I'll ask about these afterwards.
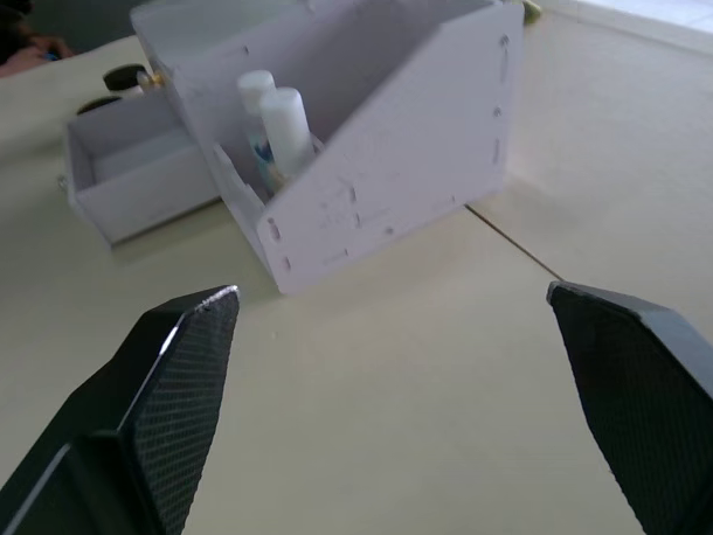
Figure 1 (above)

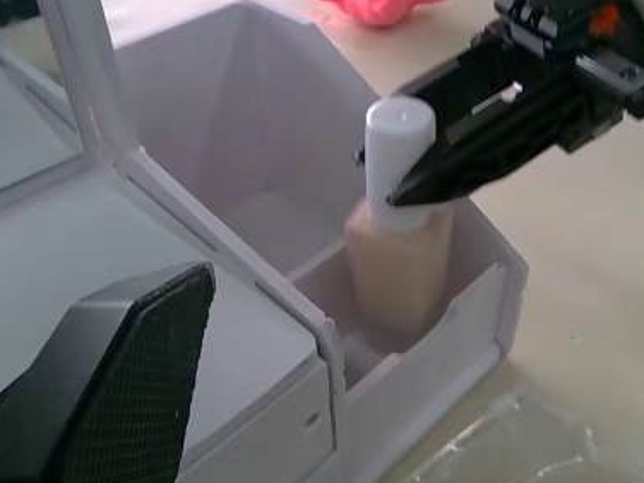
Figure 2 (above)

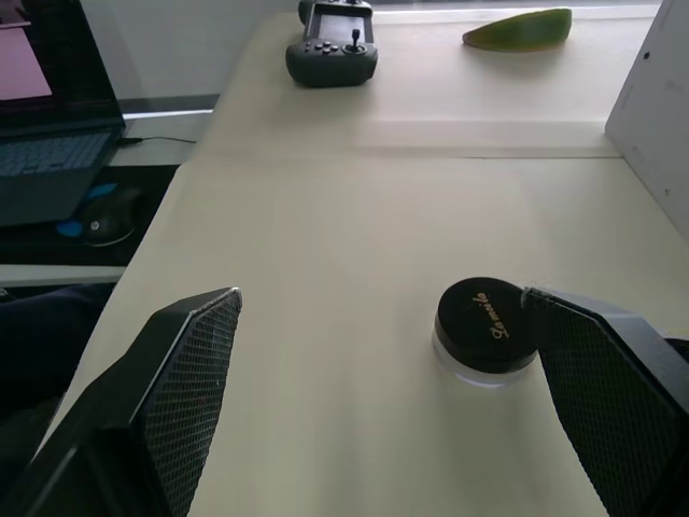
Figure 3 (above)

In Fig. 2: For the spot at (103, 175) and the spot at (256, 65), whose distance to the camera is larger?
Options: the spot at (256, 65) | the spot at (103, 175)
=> the spot at (256, 65)
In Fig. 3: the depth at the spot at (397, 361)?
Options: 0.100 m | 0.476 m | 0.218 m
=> 0.218 m
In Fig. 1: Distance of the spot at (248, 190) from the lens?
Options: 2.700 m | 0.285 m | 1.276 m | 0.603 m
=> 0.285 m
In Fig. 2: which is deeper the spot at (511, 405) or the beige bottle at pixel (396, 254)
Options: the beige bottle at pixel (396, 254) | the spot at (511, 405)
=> the spot at (511, 405)
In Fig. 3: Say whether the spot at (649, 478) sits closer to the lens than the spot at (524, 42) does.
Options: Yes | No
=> Yes
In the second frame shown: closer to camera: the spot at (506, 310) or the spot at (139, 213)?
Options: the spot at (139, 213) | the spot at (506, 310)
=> the spot at (139, 213)
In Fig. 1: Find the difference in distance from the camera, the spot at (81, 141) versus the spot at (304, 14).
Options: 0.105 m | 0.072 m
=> 0.105 m
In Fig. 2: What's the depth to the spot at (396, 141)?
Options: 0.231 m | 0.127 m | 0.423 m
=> 0.231 m
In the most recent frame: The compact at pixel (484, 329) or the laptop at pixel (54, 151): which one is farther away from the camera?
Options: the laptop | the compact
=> the laptop
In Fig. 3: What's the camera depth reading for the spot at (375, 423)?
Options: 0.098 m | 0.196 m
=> 0.196 m
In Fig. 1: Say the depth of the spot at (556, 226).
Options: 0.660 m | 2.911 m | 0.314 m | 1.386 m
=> 0.314 m
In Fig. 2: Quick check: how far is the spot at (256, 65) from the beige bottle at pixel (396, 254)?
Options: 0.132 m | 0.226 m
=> 0.132 m
